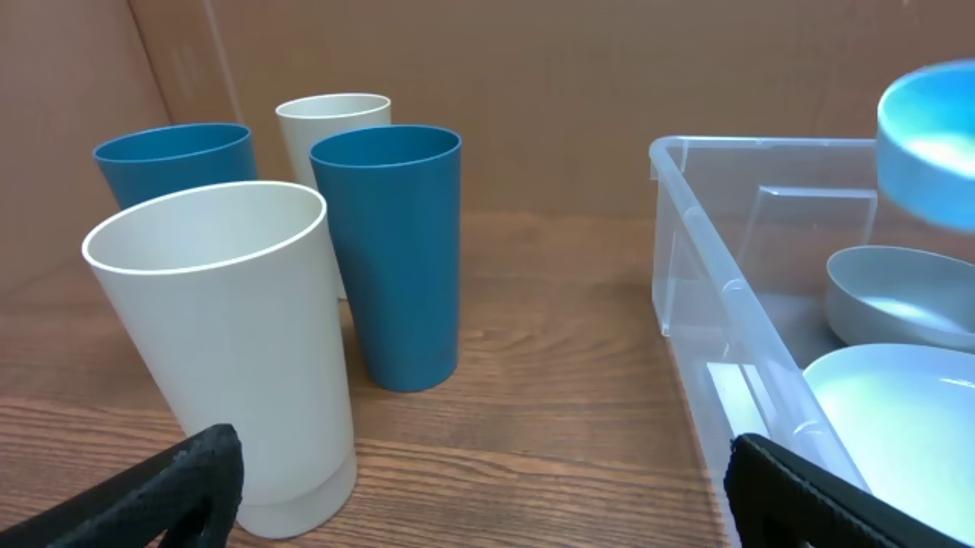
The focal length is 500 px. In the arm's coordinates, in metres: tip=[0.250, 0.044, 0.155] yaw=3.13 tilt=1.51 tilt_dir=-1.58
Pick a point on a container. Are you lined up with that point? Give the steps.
Container: pixel (770, 203)
Going straight down, the gripper lands: below the image
Gap right in the image ≈ 0.225 m
Gap up in the image ≈ 0.310 m
Image right, in the arm's axes = (cos(yaw), sin(yaw)) = (cos(3.13), sin(3.13)) = (-1.000, 0.012)
Image up, in the arm's axes = (-sin(yaw), cos(yaw)) = (-0.012, -1.000)
Move = gap right * image right + gap up * image up = 0.225 * (-1.000, 0.012) + 0.310 * (-0.012, -1.000) = (-0.229, -0.307) m
New position = tip + move = (0.250, 0.044) + (-0.229, -0.307) = (0.021, -0.263) m
Length of the move = sqrt((-0.229)^2 + (-0.307)^2) = 0.383 m
Lined up (within 0.02 m)? 0.383 >= 0.02, so no
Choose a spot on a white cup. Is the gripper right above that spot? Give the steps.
White cup: pixel (232, 276)
Going straight down, the gripper lands: below the image
Gap right in the image ≈ -0.090 m
Gap up in the image ≈ 0.083 m
Image right, in the arm's axes = (cos(yaw), sin(yaw)) = (cos(3.13), sin(3.13)) = (-1.000, 0.012)
Image up, in the arm's axes = (-sin(yaw), cos(yaw)) = (-0.012, -1.000)
Move = gap right * image right + gap up * image up = -0.090 * (-1.000, 0.012) + 0.083 * (-0.012, -1.000) = (0.089, -0.084) m
New position = tip + move = (0.250, 0.044) + (0.089, -0.084) = (0.339, -0.040) m
Length of the move = sqrt(0.089^2 + (-0.084)^2) = 0.122 m
Lined up (within 0.02 m)? 0.122 >= 0.02, so no
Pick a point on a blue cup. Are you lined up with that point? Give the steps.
Blue cup: pixel (387, 166)
Going straight down, the gripper lands: below the image
Gap right in the image ≈ -0.052 m
Gap up in the image ≈ 0.183 m
Image right, in the arm's axes = (cos(yaw), sin(yaw)) = (cos(3.13), sin(3.13)) = (-1.000, 0.012)
Image up, in the arm's axes = (-sin(yaw), cos(yaw)) = (-0.012, -1.000)
Move = gap right * image right + gap up * image up = -0.052 * (-1.000, 0.012) + 0.183 * (-0.012, -1.000) = (0.050, -0.184) m
New position = tip + move = (0.250, 0.044) + (0.050, -0.184) = (0.300, -0.140) m
Length of the move = sqrt(0.050^2 + (-0.184)^2) = 0.191 m
Lined up (within 0.02 m)? 0.191 >= 0.02, so no
